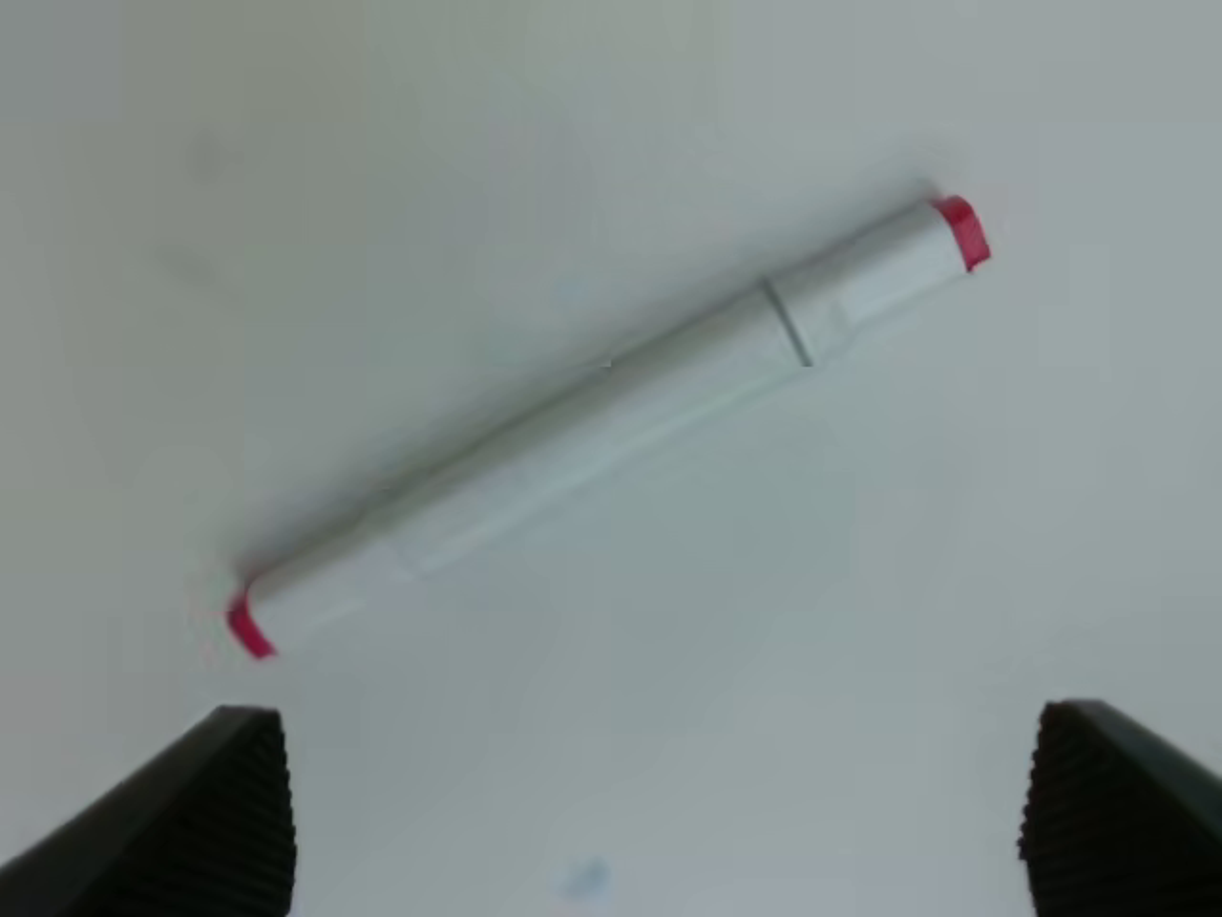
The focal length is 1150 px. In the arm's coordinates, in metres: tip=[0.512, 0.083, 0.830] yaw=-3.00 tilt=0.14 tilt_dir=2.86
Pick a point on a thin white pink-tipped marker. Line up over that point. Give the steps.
Thin white pink-tipped marker: at (608, 421)
Going straight down, the gripper lands at: (560, 362)
Offset right in the image ≈ 0.009 m
Offset up in the image ≈ -0.013 m
Image right, in the arm's axes = (cos(yaw), sin(yaw)) = (cos(-3.00), sin(-3.00)) = (-0.990, -0.141)
Image up, in the arm's axes = (-sin(yaw), cos(yaw)) = (0.141, -0.990)
Move = offset right × image right + offset up × image up = 0.009 × (-0.990, -0.141) + (-0.013) × (0.141, -0.990) = (-0.011, 0.012) m
Target = tip + move = (0.512, 0.083) + (-0.011, 0.012) = (0.501, 0.095) m
Distance to move = √((-0.011)² + 0.012²) = 0.016 m
Lined up before the move (within 0.02 m)? 0.016 < 0.02, so yes
